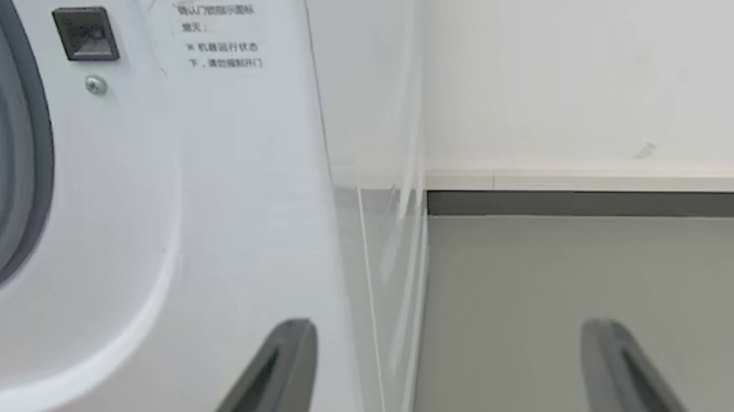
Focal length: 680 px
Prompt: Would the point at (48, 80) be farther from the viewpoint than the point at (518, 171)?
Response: no

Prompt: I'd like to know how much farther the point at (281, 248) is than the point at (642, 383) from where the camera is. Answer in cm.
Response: 24.1

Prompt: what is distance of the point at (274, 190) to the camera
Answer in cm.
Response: 31.6

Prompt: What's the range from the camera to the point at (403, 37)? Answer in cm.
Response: 61.1

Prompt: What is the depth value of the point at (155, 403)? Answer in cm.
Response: 41.4

